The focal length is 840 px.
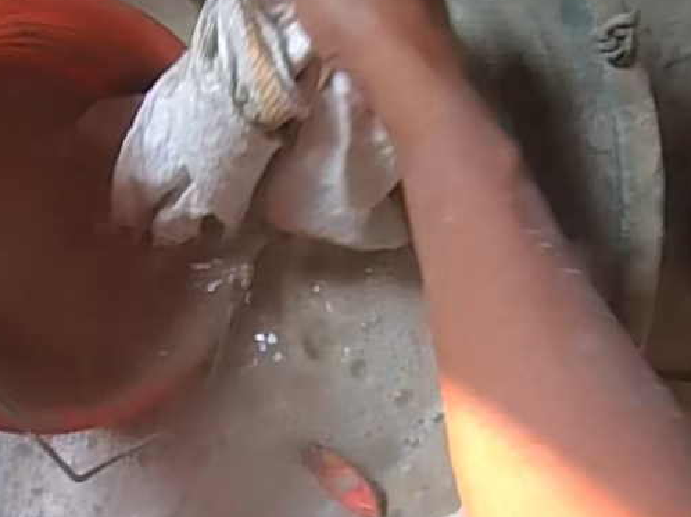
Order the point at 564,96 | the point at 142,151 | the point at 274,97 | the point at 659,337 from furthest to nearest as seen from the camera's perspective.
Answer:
the point at 659,337, the point at 564,96, the point at 142,151, the point at 274,97

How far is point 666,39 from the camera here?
2.230 ft

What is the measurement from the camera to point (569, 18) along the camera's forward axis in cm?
46.9

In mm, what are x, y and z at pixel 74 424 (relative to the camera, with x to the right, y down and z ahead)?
(-155, 95, 466)

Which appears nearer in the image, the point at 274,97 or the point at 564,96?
the point at 274,97

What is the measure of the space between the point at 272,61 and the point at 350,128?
55mm

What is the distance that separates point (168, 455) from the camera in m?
0.530

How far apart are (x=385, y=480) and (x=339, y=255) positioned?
0.468 ft

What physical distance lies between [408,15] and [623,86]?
0.502ft

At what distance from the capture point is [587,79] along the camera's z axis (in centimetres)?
47.6

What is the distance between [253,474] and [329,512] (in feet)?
0.174

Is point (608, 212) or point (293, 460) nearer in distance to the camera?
point (608, 212)

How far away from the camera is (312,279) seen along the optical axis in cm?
54.1

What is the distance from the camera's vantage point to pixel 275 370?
1.771 feet

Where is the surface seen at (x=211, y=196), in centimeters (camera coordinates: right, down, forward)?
(-7.3, -3.4, 45.0)

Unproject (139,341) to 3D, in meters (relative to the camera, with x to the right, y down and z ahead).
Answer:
(-0.129, 0.052, 0.515)

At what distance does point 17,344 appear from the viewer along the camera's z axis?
1.639 feet

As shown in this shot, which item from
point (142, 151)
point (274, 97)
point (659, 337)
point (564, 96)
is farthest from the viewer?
point (659, 337)

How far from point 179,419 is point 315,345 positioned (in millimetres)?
99

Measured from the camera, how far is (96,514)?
20.27 inches

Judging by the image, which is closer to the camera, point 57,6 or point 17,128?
point 57,6

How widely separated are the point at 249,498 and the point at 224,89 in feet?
0.874

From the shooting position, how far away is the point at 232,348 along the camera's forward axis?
0.541m
